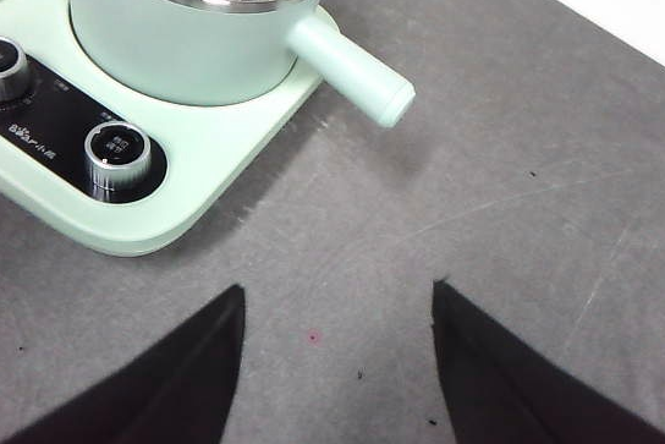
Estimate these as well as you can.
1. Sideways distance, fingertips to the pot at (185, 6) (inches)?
From here, 3.1 in left.
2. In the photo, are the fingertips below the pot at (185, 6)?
Yes.
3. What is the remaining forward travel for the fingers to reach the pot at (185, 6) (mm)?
It's 191 mm.
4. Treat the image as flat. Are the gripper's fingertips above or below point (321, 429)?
In the image, the gripper's fingertips are above point (321, 429).
